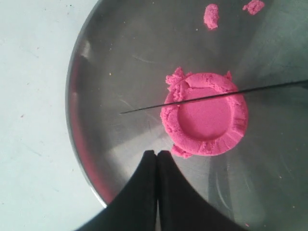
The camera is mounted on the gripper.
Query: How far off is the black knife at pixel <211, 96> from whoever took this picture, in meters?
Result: 0.176 m
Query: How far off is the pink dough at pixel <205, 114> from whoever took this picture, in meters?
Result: 0.176 m
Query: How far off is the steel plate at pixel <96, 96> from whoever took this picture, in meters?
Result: 0.211 m
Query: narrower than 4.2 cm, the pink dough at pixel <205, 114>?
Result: no
